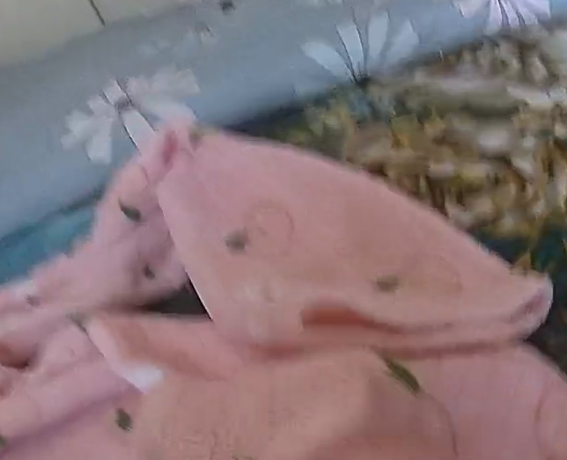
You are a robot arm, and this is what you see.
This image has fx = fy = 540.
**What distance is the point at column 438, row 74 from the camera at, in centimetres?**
57.5

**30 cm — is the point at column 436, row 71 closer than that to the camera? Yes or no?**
no

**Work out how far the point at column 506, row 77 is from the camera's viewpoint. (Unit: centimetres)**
52.7

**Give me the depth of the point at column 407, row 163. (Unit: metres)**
0.448

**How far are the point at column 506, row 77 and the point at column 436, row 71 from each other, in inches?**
3.3

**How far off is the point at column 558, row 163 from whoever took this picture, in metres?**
0.389

